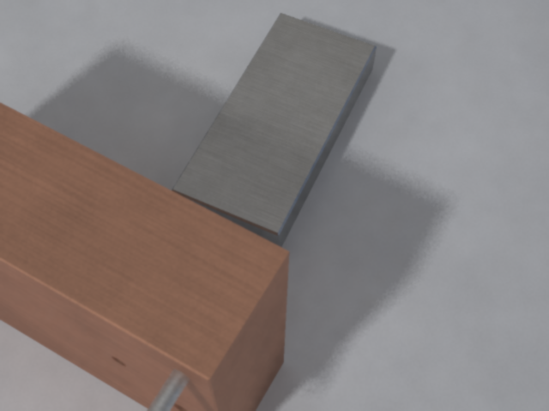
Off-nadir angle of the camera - 29 deg
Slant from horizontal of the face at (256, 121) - 0 deg
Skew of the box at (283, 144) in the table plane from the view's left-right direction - 65 deg
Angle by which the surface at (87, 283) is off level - 0 deg
